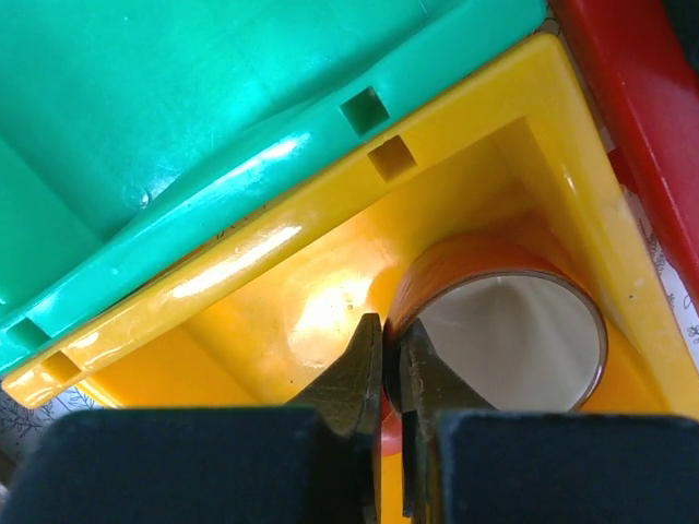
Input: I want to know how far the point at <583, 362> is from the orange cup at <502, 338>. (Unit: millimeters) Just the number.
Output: 27
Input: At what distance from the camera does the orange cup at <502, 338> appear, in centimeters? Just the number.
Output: 15.3
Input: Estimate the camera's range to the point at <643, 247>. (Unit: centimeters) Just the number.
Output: 9.0
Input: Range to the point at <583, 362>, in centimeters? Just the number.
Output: 13.2
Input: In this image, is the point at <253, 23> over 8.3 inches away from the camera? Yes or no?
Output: no
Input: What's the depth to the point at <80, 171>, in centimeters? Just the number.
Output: 17.4
